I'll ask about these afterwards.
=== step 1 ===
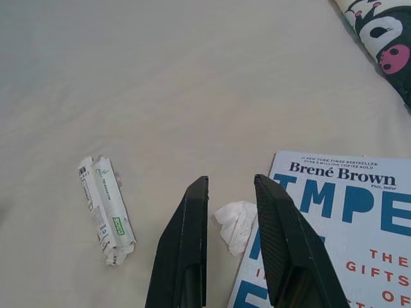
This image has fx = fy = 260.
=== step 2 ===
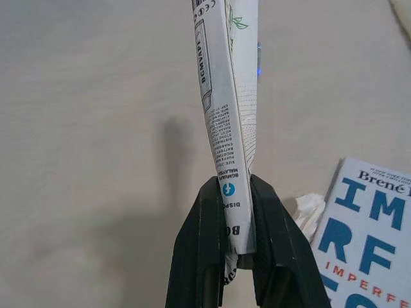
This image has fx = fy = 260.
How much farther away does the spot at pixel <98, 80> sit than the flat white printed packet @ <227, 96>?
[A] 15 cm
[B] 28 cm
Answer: B
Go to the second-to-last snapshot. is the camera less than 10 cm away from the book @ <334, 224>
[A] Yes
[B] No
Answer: B
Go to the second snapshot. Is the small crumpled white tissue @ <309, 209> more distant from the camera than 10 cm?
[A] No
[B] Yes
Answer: B
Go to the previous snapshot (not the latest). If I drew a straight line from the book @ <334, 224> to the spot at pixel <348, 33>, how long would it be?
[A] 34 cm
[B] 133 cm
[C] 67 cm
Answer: A
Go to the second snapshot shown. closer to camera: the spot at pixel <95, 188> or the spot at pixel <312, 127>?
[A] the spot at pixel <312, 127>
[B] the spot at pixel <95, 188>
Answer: B
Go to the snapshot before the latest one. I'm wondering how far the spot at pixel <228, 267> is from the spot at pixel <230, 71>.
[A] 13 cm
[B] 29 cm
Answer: B
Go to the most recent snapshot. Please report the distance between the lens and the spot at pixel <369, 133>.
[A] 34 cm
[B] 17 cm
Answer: A
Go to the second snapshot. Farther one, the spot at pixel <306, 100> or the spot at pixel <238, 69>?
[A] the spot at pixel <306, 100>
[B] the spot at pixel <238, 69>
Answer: A
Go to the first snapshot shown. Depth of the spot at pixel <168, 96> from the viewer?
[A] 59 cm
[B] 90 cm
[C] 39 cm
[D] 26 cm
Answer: C
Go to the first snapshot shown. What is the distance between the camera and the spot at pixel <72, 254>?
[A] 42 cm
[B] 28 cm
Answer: B
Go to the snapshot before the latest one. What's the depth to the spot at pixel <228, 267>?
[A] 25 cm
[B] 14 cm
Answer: A
